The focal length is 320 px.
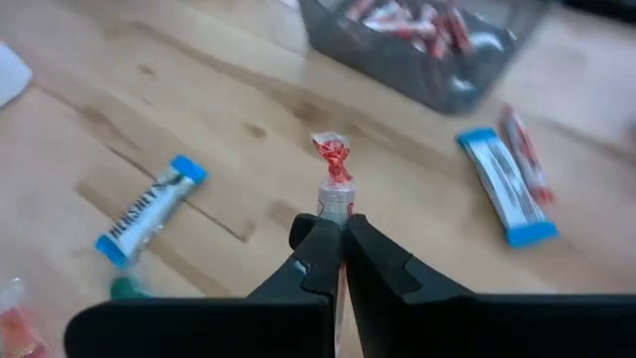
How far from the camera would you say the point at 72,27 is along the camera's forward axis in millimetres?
363

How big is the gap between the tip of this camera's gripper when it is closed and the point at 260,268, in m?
0.140

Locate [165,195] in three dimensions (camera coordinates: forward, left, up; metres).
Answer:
(0.248, 0.116, -0.015)

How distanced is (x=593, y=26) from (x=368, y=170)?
0.266 meters

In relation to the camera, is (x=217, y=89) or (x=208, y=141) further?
(x=217, y=89)

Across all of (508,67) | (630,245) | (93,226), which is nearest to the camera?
(630,245)

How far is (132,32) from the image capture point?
35.2 centimetres

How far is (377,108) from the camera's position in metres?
0.283

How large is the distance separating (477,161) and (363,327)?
200mm

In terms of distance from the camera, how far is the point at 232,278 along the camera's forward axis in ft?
0.753

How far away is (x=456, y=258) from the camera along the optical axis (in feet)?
0.734

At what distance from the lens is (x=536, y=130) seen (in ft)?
0.856

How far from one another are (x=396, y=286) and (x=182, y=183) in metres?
0.225

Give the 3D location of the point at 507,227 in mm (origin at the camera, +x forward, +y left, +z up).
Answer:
(220, -131, -35)

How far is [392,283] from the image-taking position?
64 mm

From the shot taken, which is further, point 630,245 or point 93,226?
point 93,226

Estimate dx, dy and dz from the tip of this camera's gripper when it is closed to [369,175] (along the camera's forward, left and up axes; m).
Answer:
(0.147, -0.031, 0.019)

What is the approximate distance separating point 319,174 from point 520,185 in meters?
0.147

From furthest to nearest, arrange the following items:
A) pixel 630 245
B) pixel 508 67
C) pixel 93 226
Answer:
pixel 508 67, pixel 93 226, pixel 630 245

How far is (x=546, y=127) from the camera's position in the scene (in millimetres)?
262

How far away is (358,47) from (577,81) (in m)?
0.195

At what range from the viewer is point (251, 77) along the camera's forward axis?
31.0cm

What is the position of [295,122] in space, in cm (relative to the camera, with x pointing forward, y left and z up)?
(28.3, 1.8, 4.7)

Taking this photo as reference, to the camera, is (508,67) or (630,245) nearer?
(630,245)

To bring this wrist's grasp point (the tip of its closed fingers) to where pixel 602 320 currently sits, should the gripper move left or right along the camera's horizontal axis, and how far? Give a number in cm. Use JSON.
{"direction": "right", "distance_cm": 2.1}

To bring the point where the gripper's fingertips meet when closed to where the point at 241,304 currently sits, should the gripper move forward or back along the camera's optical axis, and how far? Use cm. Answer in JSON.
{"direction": "back", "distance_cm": 7.5}

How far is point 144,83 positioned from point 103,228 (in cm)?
14.8
